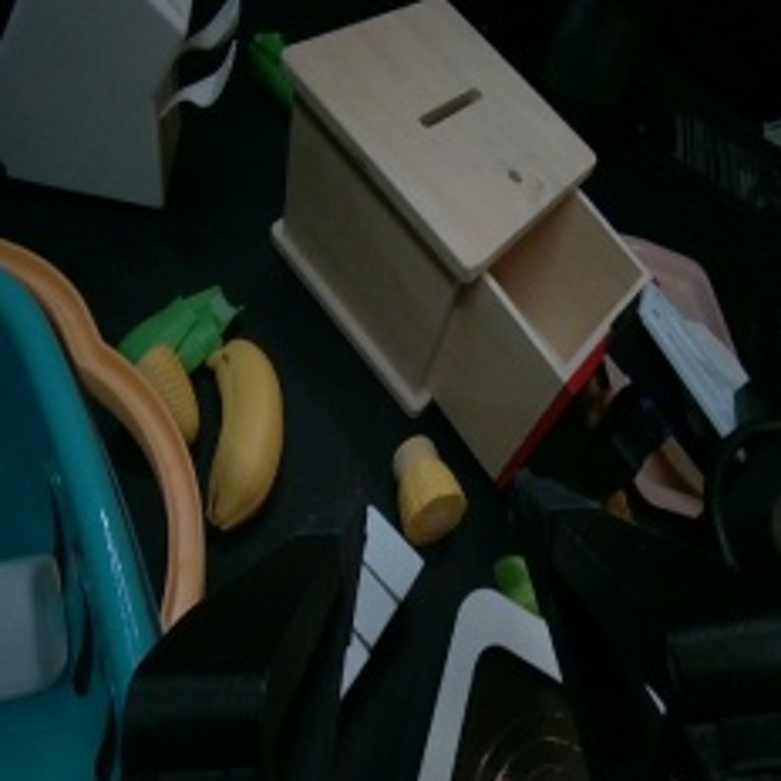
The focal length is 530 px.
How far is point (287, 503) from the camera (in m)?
0.295
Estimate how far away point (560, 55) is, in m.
0.537
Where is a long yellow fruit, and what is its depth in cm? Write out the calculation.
Location: (250, 449)
Edges: (220, 432), (281, 432)
Span in the image = 281 - 220 = 61 px
Physical span: about 3.1 cm
Distance from the camera = focal length * physical span / span in the image = 530 * 3.1 / 61 = 26.9 cm
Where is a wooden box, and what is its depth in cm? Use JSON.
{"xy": [435, 207], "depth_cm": 27.0}
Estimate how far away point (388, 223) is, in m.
0.287
